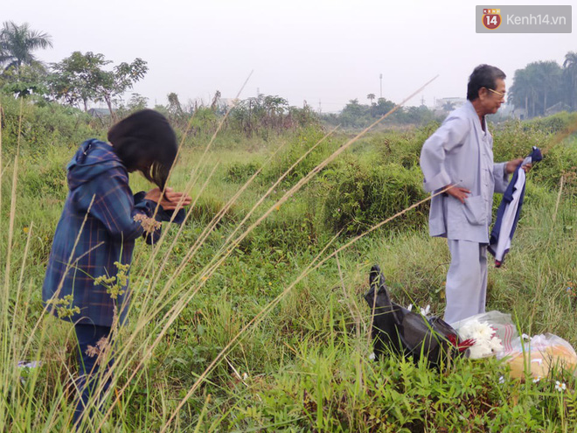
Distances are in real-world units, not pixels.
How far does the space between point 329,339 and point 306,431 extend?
1060 mm

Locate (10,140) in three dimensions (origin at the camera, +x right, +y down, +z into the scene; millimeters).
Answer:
(-4831, -1320, 8188)

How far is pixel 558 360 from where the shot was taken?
1913 mm

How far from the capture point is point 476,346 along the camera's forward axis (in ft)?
6.79

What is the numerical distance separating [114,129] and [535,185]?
5.50 meters

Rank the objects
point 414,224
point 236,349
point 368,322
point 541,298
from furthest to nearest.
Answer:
point 414,224 → point 541,298 → point 236,349 → point 368,322

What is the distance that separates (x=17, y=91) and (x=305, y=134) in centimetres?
989

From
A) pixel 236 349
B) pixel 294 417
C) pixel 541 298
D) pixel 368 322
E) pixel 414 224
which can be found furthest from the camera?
pixel 414 224

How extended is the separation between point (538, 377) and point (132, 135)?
193cm

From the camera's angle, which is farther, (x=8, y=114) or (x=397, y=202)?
(x=8, y=114)

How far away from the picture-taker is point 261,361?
2.73 metres

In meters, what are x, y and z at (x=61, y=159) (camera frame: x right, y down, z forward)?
(-3.35, -0.84, 6.97)

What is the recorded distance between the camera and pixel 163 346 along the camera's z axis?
2.77 m

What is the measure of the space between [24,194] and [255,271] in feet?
11.8

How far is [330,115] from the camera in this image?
14445mm

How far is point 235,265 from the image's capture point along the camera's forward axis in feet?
14.4

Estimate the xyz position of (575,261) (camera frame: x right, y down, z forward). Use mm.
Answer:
(2212, 343, 3635)

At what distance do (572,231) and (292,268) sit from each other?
2.55 meters

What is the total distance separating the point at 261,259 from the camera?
467 centimetres

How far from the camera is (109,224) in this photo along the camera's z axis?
1938mm

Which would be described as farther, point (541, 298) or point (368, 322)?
point (541, 298)

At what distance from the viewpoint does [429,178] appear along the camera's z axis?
2975 millimetres

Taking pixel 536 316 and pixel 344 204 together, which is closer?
pixel 536 316
